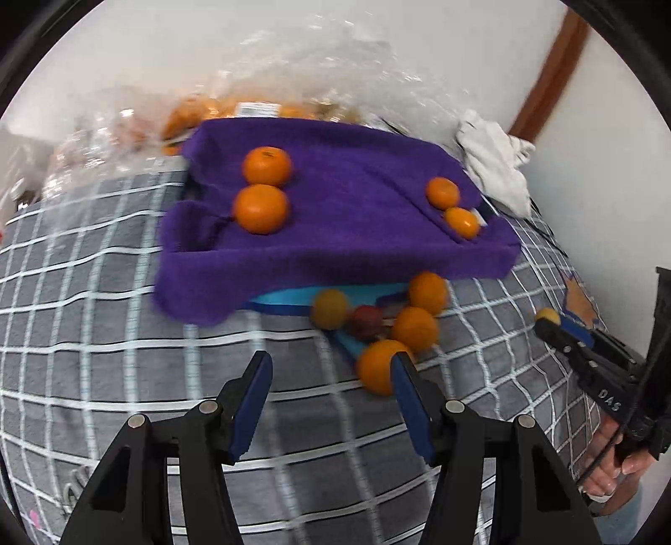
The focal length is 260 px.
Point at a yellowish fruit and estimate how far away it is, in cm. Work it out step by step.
Location: (330, 309)
Opposite edges: (329, 289), (329, 330)
Size in the image = 330 - 289 = 41 px
Real size ≈ 2.6 cm
Depth = focal length · real size / size in the image = 260 · 2.6 / 41 = 16.5 cm
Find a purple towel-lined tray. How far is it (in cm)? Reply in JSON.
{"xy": [336, 260], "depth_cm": 16.4}
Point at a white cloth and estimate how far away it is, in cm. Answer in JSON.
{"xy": [495, 159], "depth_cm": 31.3}
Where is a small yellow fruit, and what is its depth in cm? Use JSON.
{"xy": [548, 315], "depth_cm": 16.5}
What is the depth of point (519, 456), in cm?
4.2
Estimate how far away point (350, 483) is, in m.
0.115
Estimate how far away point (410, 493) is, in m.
0.116
